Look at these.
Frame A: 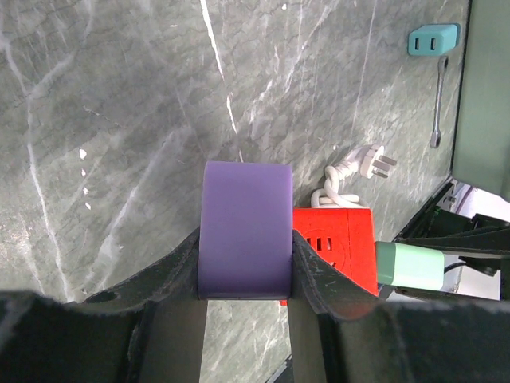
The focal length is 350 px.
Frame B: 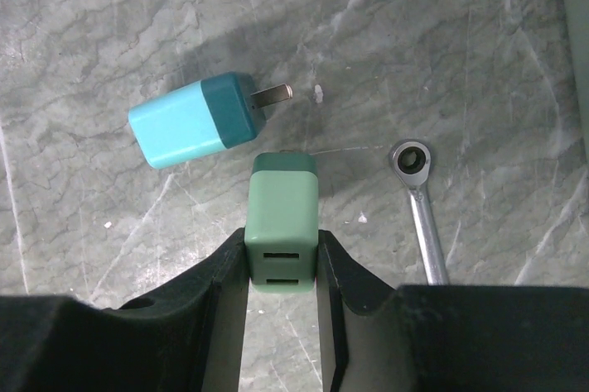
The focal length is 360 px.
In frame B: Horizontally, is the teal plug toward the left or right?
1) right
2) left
2

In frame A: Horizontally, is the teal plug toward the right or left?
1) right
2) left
1

